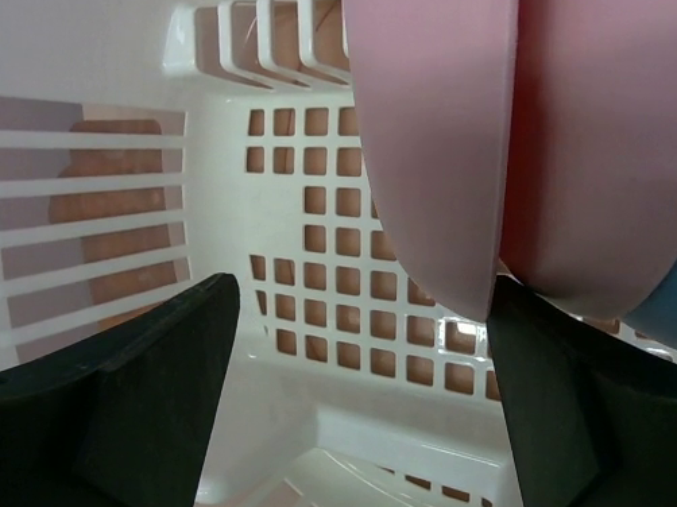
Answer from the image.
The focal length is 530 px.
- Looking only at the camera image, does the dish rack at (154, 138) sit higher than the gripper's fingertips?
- Yes.
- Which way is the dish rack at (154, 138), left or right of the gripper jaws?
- Pretty sure it's left.
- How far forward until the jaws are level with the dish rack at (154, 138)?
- Close to 0.142 metres.
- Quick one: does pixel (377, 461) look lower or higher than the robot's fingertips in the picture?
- Pixel (377, 461) is lower in the picture.
